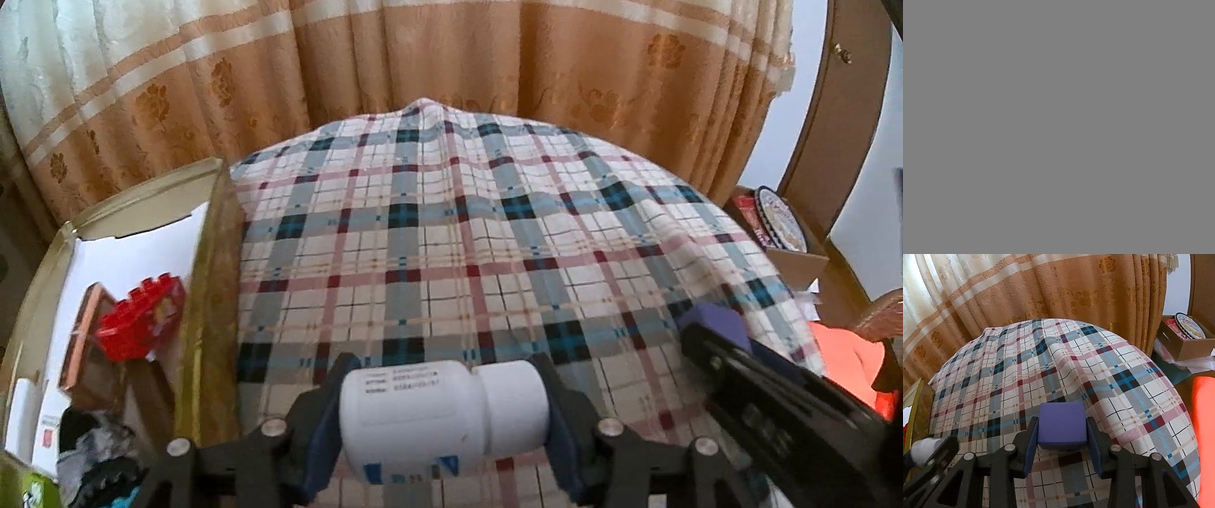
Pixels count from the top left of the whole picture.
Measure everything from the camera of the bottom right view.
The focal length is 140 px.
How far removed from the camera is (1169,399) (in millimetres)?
104

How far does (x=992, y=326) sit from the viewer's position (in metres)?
0.449

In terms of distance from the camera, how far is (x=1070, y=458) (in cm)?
10.6

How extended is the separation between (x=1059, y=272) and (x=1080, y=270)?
8.3 centimetres

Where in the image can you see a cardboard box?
(1198, 347)

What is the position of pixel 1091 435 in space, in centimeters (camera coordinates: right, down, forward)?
(2.3, 3.7, 9.0)

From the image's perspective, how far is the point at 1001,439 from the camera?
137 millimetres

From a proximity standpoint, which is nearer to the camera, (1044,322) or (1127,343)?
(1127,343)

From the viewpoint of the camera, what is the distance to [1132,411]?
111 millimetres

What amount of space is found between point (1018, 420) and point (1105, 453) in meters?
0.104

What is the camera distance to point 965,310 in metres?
0.389

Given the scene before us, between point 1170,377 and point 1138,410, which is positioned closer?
point 1138,410

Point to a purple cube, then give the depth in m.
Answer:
[1062,424], 0.106 m

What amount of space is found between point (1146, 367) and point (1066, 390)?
0.094 metres

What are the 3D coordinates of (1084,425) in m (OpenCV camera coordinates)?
(0.019, 0.035, 0.105)

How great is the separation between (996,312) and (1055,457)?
1.587 ft

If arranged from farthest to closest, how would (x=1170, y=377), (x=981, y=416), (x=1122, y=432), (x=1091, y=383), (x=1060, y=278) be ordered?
(x=1170, y=377) → (x=1060, y=278) → (x=981, y=416) → (x=1091, y=383) → (x=1122, y=432)

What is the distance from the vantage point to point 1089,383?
5.53 inches

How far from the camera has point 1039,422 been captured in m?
0.108
